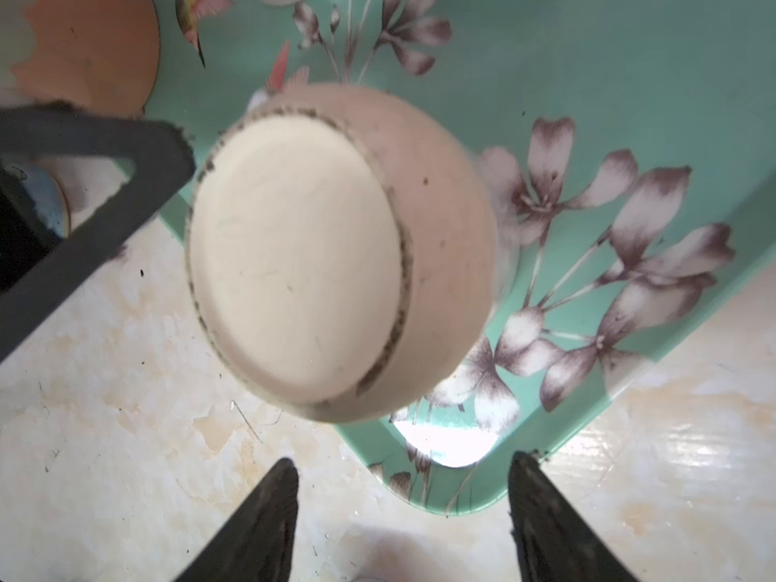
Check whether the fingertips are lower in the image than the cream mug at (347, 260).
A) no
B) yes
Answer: B
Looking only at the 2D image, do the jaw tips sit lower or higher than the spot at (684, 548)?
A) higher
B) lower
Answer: A
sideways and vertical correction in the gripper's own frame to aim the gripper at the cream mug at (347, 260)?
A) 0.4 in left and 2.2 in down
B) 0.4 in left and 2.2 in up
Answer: B
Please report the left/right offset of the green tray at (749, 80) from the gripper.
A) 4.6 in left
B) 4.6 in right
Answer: B
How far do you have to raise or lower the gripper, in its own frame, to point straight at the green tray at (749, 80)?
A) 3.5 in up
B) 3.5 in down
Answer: A
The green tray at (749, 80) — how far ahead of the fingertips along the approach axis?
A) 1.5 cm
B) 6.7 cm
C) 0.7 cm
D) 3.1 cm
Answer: B
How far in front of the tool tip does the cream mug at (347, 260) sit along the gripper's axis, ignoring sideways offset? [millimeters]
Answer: 8 mm
